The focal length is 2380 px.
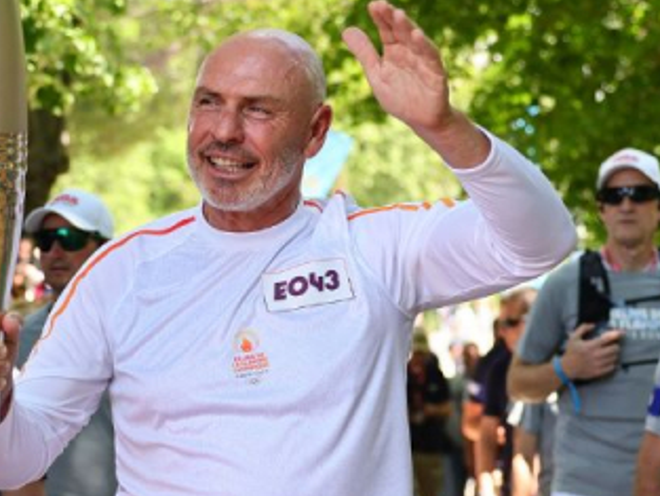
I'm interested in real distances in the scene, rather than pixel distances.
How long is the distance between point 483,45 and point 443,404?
4.05 m

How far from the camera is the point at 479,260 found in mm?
4708

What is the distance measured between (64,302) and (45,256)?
4683 mm

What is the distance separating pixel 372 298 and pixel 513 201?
19.1 inches

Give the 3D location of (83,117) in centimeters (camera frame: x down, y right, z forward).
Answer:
(-185, -349, 3351)

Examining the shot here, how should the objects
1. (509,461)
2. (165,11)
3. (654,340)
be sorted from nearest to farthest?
(654,340)
(509,461)
(165,11)

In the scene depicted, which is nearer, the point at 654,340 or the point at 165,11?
the point at 654,340

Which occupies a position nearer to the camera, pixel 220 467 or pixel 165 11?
pixel 220 467

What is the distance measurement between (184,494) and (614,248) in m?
5.74

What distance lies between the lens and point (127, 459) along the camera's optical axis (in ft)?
16.2

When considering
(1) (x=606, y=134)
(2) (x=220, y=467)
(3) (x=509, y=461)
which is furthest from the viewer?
(1) (x=606, y=134)

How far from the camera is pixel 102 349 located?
4.95 meters

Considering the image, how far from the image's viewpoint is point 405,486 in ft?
15.8

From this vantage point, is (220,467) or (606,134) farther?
(606,134)

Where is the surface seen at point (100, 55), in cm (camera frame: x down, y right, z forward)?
(-154, -184, 1896)

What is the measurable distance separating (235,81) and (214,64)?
0.20 feet

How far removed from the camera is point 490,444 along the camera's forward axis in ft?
47.7

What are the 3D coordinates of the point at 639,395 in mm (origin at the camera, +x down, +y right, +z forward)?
(617, 1292, 10031)

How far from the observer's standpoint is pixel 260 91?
16.1 feet

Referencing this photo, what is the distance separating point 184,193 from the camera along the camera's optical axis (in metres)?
64.2

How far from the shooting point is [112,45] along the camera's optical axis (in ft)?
65.6

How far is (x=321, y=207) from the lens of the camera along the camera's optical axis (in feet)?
16.6

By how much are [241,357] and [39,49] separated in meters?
13.1
